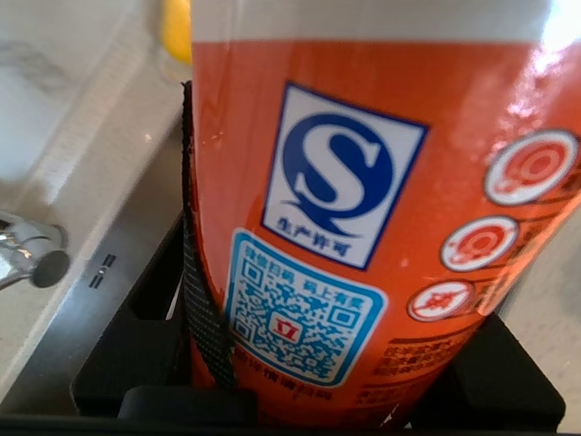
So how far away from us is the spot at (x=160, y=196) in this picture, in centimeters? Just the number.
50.9

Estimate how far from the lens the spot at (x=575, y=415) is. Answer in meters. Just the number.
0.289

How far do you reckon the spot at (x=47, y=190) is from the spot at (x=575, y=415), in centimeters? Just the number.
55.3

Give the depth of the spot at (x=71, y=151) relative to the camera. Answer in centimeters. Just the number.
46.8

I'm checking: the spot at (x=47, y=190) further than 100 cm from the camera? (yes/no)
no

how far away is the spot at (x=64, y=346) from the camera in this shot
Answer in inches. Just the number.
18.8

